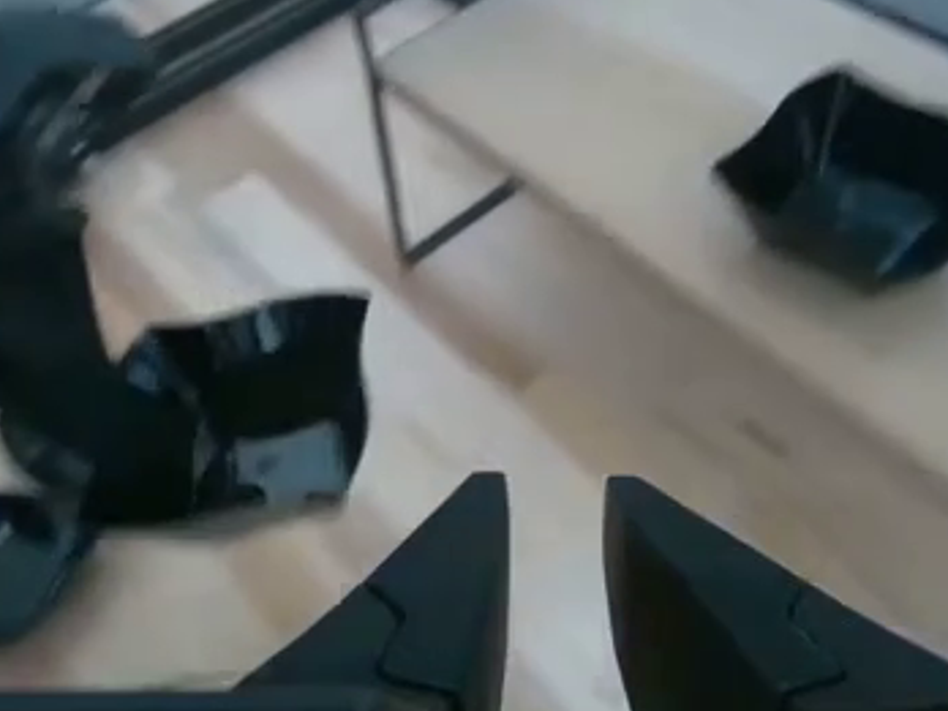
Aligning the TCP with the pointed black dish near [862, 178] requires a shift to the right.
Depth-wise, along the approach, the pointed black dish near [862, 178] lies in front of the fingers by twenty-six centimetres.
